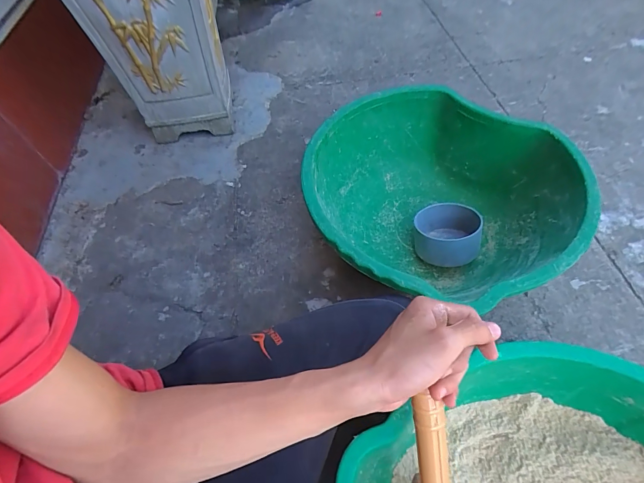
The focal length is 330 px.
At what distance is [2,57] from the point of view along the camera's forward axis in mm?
1022

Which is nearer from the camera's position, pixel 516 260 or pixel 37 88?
pixel 516 260

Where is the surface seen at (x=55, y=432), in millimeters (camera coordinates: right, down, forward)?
(-191, 136, 238)

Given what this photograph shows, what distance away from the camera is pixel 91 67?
975 mm

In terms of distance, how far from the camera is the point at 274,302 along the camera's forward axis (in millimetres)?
649

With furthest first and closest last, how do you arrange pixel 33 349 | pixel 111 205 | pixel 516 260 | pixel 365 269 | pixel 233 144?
pixel 233 144 > pixel 111 205 > pixel 516 260 > pixel 365 269 > pixel 33 349

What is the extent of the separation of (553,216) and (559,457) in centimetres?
36.3

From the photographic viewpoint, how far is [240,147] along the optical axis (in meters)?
0.912

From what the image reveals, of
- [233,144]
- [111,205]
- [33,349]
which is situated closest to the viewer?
[33,349]

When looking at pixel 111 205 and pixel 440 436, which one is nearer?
pixel 440 436

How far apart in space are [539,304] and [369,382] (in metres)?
0.506

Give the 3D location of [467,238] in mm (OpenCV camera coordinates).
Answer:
(255, -6, 585)

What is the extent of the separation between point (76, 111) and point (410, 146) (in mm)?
1015

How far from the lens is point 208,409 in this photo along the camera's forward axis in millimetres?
289

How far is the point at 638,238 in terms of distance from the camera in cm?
68.6

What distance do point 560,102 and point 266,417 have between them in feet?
3.606

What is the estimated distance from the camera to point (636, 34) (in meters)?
1.115

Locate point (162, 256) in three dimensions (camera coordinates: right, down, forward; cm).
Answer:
(-34.5, 3.2, 72.2)

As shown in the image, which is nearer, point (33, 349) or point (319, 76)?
point (33, 349)

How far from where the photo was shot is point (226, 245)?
2.407 feet

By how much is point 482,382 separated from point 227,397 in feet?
1.100

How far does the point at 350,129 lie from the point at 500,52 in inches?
29.22

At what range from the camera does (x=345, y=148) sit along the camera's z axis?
2.314 ft
